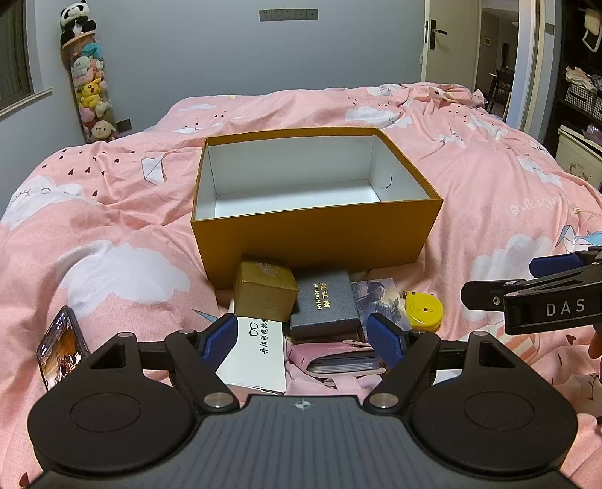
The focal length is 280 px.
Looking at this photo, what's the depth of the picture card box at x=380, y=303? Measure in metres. About 0.31 m from the camera.
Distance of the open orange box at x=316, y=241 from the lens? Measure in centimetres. The depth is 32 cm.
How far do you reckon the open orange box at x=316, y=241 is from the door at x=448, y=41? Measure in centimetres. Roughly 234 cm in a straight line.
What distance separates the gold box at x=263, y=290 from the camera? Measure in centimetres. Maybe 27 cm.
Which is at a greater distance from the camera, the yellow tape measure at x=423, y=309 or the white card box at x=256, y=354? The yellow tape measure is more distant.
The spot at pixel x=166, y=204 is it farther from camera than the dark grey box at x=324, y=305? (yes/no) Yes.
